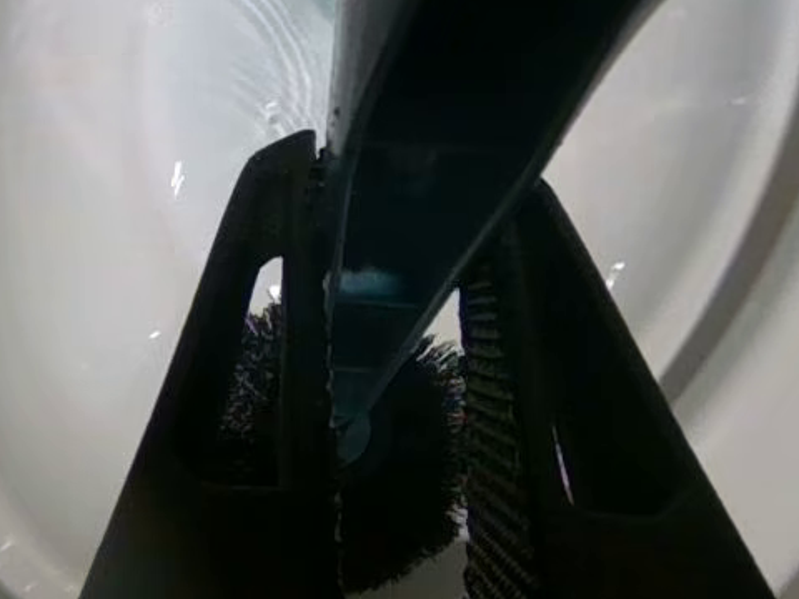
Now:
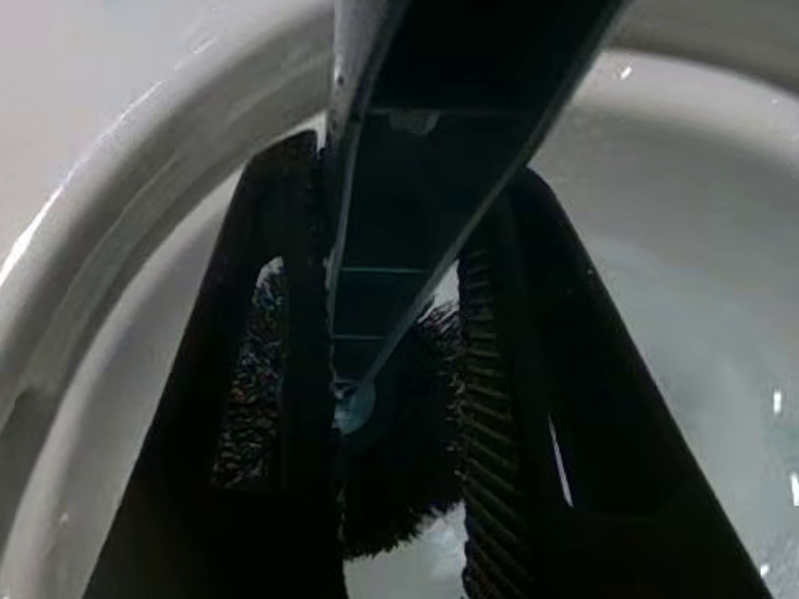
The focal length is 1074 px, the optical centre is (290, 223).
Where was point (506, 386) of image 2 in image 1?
on the gripper
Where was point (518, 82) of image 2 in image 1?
on the gripper
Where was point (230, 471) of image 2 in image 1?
on the gripper
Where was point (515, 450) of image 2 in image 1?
on the gripper
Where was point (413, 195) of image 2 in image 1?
on the gripper
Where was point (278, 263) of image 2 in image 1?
on the gripper
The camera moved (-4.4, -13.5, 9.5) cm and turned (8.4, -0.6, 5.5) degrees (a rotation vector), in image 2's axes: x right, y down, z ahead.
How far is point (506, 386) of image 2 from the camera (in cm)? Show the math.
In image 1: it moves with the camera, so can't triangulate
Estimated depth ≈ 9.3 cm
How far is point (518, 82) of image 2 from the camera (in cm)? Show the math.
In image 1: it moves with the camera, so can't triangulate
Estimated depth ≈ 7.0 cm
